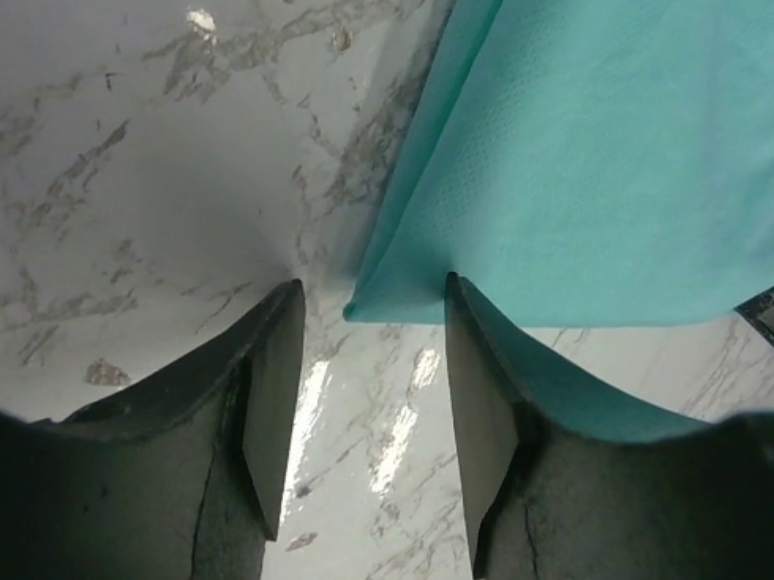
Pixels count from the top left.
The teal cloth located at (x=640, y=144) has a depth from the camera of 171 millimeters.
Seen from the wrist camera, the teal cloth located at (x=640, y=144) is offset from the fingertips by 75 millimeters right.
